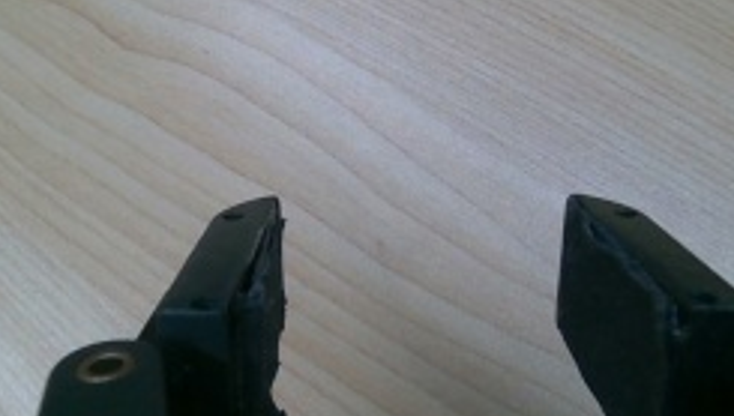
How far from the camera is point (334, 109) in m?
0.172

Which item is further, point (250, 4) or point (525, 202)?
point (250, 4)

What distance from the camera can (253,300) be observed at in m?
0.076

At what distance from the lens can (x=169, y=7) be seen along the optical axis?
7.45 inches

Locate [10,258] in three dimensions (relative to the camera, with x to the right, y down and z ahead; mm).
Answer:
(-91, 13, 165)

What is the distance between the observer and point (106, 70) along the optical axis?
0.184m

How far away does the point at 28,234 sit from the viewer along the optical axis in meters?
0.167

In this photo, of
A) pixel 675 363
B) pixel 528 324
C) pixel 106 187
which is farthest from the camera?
pixel 106 187

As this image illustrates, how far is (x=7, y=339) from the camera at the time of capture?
0.158 meters

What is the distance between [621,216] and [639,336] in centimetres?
2.1

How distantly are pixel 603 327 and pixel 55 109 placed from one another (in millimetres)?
157

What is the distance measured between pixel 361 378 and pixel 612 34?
111 mm

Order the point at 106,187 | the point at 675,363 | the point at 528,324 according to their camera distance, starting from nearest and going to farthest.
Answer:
the point at 675,363 < the point at 528,324 < the point at 106,187

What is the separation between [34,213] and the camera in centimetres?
16.9

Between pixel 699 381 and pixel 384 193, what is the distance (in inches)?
3.93

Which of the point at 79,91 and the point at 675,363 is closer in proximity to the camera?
the point at 675,363

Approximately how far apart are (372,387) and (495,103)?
0.255ft

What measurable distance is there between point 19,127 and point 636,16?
171mm

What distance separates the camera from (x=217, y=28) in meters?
0.185

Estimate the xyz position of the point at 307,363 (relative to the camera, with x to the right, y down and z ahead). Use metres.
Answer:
(-0.014, 0.036, 0.150)

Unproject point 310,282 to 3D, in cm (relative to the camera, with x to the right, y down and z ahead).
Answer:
(-1.4, 1.8, 15.6)

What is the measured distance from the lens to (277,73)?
0.178 meters

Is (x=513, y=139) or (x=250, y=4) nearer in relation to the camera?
(x=513, y=139)
